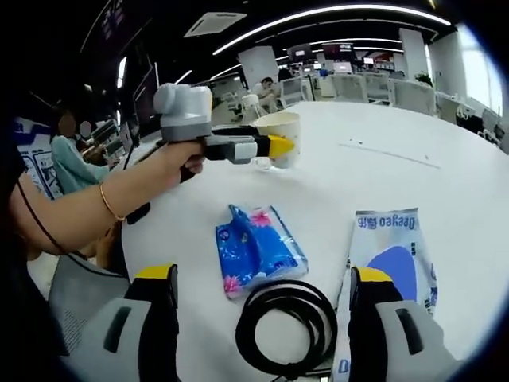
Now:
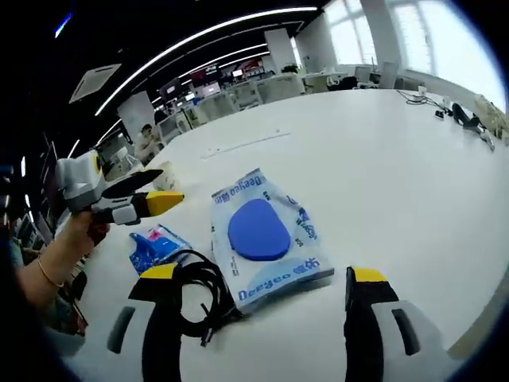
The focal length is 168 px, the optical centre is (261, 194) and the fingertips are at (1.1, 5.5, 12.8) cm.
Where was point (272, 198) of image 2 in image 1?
[417, 256]
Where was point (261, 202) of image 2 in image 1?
[406, 254]
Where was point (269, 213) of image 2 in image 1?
[409, 275]
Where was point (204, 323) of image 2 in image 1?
[283, 367]
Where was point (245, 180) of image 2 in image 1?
[400, 216]
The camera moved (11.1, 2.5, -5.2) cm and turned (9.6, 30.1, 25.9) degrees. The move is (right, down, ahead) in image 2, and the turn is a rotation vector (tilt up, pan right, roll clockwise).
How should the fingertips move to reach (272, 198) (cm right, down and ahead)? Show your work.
Match in image 1: (417, 256)
Lens distortion: too large to triangulate
Depth ≈ 26.1 cm
Right of the camera = (x - centre x) * depth / focal length = (272 - 261) * 26.1 / 168 = 1.7 cm
Down from the camera = (y - centre y) * depth / focal length = (198 - 194) * 26.1 / 168 = 0.6 cm
From the fingertips = (right, down, depth) - fingertips = (1.7, 0.6, 26.1) - (1.1, 5.5, 12.8) = (0.6, -4.9, 13.3) cm
Would closing now pinch that exact spot? no
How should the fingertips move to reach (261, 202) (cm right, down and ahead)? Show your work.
Match in image 1: (406, 254)
Lens distortion: too large to triangulate
Depth ≈ 25.7 cm
Right of the camera = (x - centre x) * depth / focal length = (261 - 261) * 25.7 / 168 = 0.0 cm
Down from the camera = (y - centre y) * depth / focal length = (202 - 194) * 25.7 / 168 = 1.2 cm
From the fingertips = (right, down, depth) - fingertips = (0.0, 1.2, 25.7) - (1.1, 5.5, 12.8) = (-1.1, -4.3, 12.9) cm
Would closing now pinch that exact spot? no
